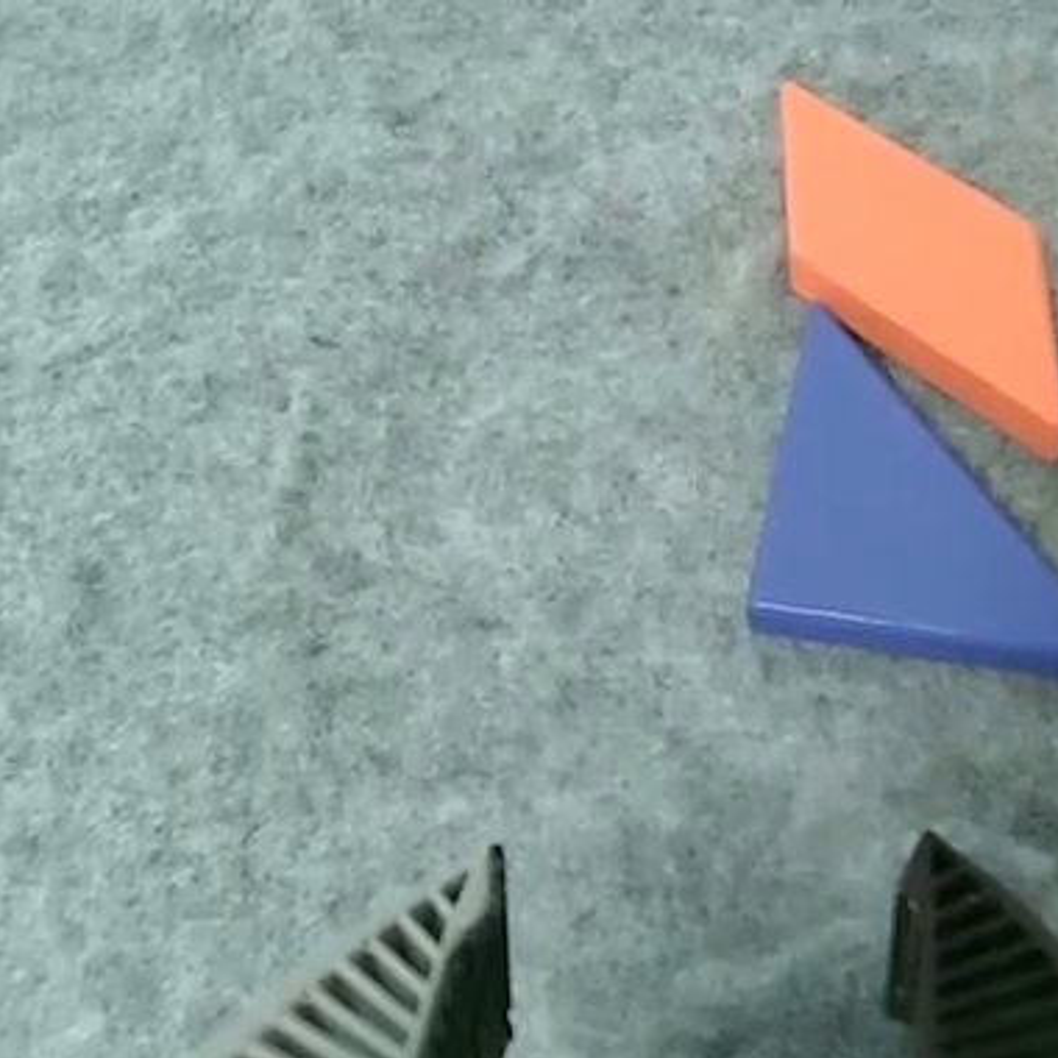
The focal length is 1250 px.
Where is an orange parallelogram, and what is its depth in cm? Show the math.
Position in the image: (909, 251)
Endpoints: (874, 343), (977, 191)
Size in the image = √((977 - 874)² + (343 - 191)²) = 184 px
Actual size ≈ 2.7 cm
Depth = focal length × actual size / size in the image = 1250 × 2.7 / 184 = 18.3 cm
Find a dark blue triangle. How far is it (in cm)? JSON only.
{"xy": [892, 555], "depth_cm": 16.2}
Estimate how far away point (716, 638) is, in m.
0.173
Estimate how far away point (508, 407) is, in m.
0.190
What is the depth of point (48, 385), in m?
0.204
